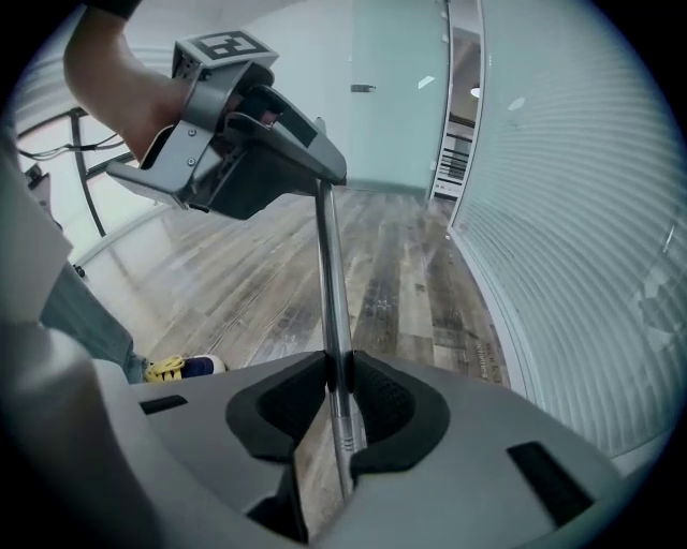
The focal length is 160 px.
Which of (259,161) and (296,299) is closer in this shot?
(259,161)

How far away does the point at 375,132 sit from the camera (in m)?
1.344

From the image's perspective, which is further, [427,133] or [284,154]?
[427,133]

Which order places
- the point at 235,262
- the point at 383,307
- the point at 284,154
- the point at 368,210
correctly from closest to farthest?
the point at 284,154 < the point at 383,307 < the point at 235,262 < the point at 368,210

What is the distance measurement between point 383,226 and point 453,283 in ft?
1.629

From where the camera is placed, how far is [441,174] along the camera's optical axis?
5.142 feet

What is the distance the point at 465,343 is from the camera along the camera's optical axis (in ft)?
1.151

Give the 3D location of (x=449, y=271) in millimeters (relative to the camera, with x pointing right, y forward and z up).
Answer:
(433, 585, -1)

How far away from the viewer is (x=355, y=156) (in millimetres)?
1541

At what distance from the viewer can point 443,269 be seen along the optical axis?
0.597 m

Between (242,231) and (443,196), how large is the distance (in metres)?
2.079

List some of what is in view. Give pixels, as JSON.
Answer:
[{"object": "metal tube", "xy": [331, 280]}]

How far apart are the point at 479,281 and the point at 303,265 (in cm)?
68.7

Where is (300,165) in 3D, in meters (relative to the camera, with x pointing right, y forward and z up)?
(-0.036, 0.123, 0.091)

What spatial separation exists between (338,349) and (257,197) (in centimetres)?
15.1

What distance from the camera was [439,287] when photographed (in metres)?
0.515

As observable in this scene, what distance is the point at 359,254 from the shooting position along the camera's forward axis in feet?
2.140

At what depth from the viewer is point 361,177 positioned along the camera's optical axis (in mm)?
1673
